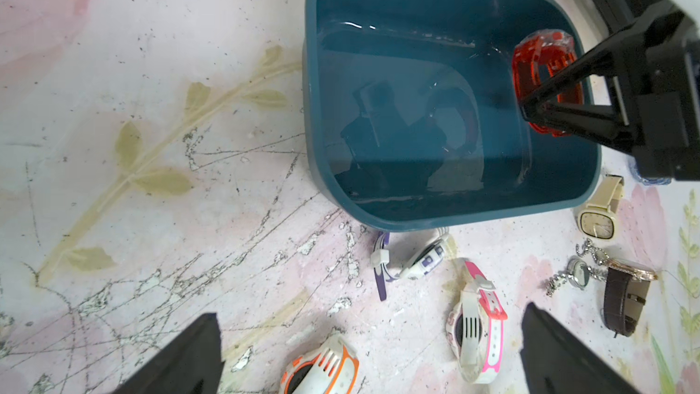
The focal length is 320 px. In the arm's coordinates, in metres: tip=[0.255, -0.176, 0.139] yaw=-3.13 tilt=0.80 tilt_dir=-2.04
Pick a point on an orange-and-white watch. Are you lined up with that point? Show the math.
Orange-and-white watch: pixel (318, 379)
Spot straight below the gripper: (290, 276)
Error right in the image ≈ 0.014 m
Error up in the image ≈ -0.052 m
Image right, in the arm's axes = (cos(yaw), sin(yaw)) = (cos(-3.13), sin(-3.13)) = (-1.000, -0.012)
Image up, in the arm's axes = (-sin(yaw), cos(yaw)) = (0.012, -1.000)
Move = error right × image right + error up × image up = 0.014 × (-1.000, -0.012) + (-0.052) × (0.012, -1.000) = (-0.015, 0.052) m
Goal = tip + move = (0.255, -0.176) + (-0.015, 0.052) = (0.240, -0.124) m
Distance to move = √((-0.015)² + 0.052²) = 0.054 m
Lined up (within 0.02 m)? 0.054 ≥ 0.02, so no
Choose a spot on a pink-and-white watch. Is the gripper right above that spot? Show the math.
Pink-and-white watch: pixel (477, 326)
Spot straight below the gripper: (290, 276)
Error right in the image ≈ 0.132 m
Error up in the image ≈ -0.038 m
Image right, in the arm's axes = (cos(yaw), sin(yaw)) = (cos(-3.13), sin(-3.13)) = (-1.000, -0.012)
Image up, in the arm's axes = (-sin(yaw), cos(yaw)) = (0.012, -1.000)
Move = error right × image right + error up × image up = 0.132 × (-1.000, -0.012) + (-0.038) × (0.012, -1.000) = (-0.132, 0.036) m
Goal = tip + move = (0.255, -0.176) + (-0.132, 0.036) = (0.123, -0.140) m
Distance to move = √((-0.132)² + 0.036²) = 0.137 m
Lined up (within 0.02 m)? 0.137 ≥ 0.02, so no
